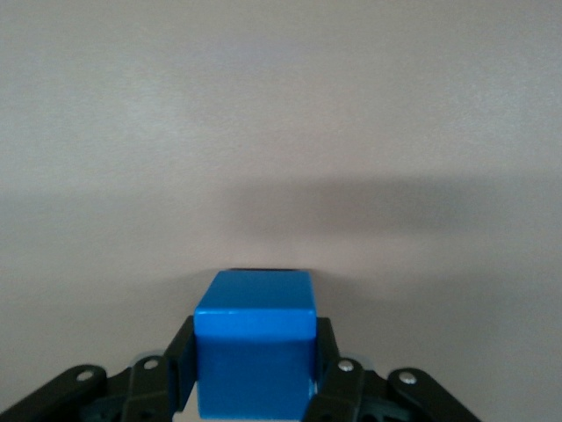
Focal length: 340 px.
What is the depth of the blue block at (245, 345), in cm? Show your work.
Actual span ≈ 4.8 cm
Edge pixels: (196, 345), (315, 345)
Span in the image = 315 - 196 = 119 px
Distance from the camera = focal length · actual span / span in the image = 340 · 4.8 / 119 = 13.7 cm
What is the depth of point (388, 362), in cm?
19.2
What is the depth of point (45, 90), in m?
0.171
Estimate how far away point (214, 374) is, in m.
0.135
